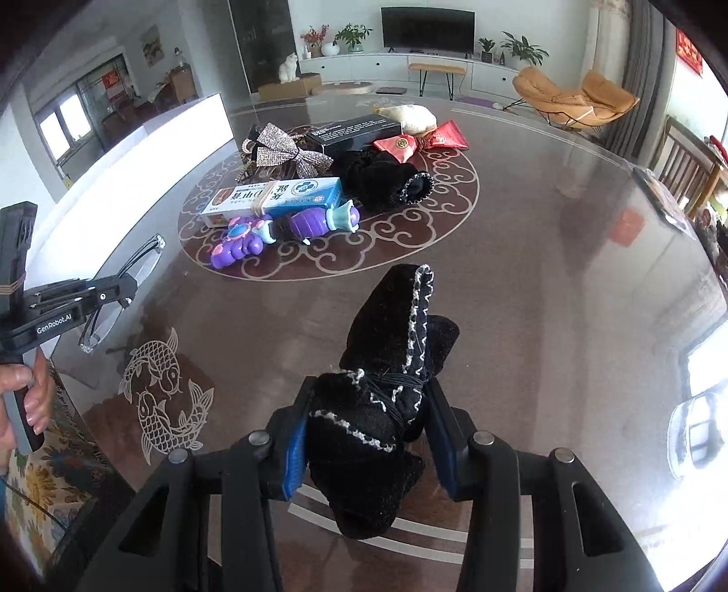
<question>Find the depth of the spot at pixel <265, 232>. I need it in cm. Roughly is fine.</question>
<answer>About 20 cm.</answer>
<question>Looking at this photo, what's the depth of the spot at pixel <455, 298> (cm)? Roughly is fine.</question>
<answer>About 18 cm.</answer>
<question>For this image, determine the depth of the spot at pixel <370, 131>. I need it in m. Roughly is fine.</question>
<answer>About 0.27 m.</answer>
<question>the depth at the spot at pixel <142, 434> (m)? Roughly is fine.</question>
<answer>About 0.14 m.</answer>
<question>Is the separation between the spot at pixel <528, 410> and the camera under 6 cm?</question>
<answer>No.</answer>
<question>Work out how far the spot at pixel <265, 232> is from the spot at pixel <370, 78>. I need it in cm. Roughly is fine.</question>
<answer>About 298 cm.</answer>
